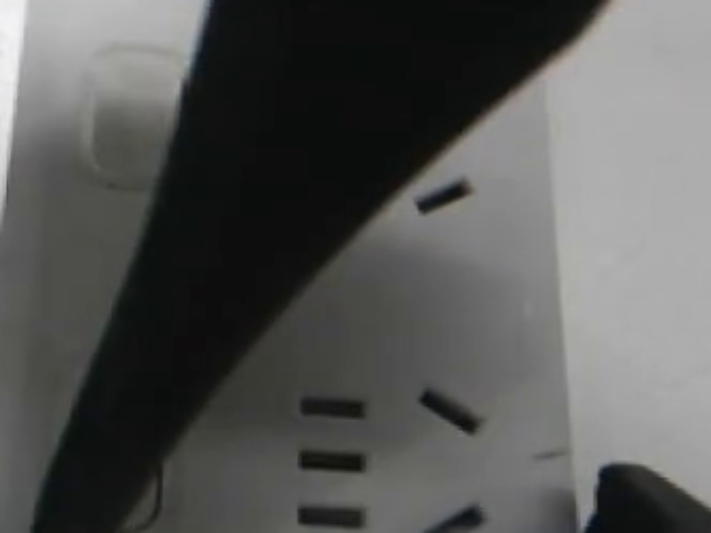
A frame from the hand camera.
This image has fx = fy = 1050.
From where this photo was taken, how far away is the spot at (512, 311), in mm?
Approximately 130mm
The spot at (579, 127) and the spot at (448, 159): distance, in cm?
Approximately 5.3cm
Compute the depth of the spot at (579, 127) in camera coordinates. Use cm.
Approximately 18.1cm
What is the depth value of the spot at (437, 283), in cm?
Approximately 12.8cm
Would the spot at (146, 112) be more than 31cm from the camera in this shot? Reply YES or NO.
NO
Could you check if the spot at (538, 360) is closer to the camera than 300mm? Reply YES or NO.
YES
